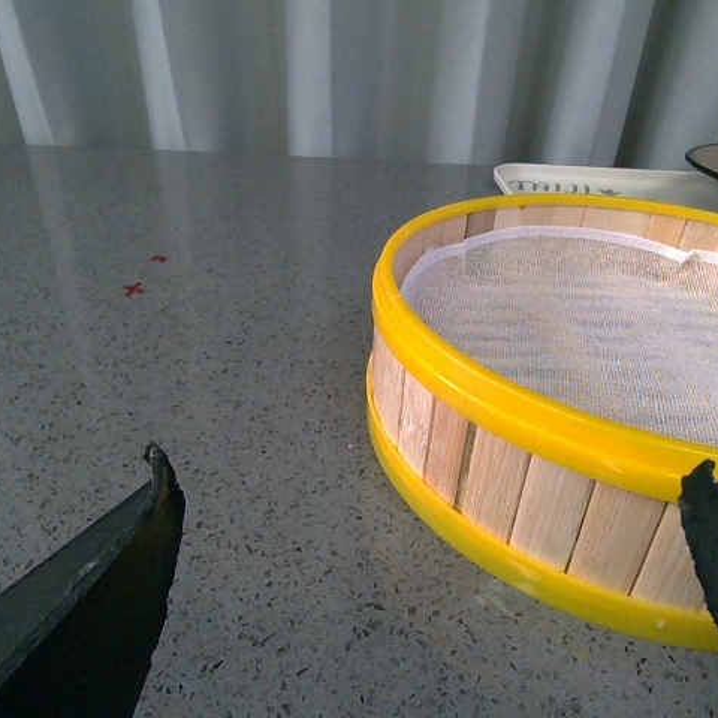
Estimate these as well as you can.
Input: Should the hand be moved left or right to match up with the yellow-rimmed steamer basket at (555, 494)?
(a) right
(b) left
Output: a
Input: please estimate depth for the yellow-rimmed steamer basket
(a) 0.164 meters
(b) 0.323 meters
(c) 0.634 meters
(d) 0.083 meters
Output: a
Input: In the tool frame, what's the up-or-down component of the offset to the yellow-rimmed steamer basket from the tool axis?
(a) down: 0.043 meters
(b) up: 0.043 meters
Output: a
